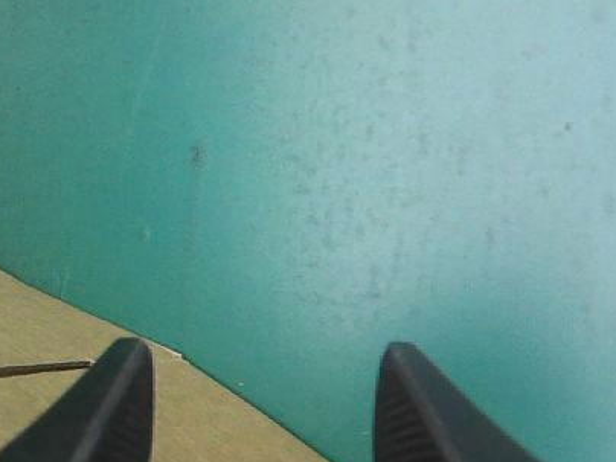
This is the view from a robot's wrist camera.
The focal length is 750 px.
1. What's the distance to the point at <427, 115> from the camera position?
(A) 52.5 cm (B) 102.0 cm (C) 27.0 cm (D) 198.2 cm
(C)
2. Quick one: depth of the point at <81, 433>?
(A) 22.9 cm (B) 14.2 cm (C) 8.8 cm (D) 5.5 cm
(C)
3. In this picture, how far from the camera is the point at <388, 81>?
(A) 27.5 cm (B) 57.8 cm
(A)
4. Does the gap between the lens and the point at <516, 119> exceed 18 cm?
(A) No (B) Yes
(B)
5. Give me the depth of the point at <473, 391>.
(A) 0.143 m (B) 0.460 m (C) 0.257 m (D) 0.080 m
(C)
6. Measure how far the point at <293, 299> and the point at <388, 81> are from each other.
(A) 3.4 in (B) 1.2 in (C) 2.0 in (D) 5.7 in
(A)
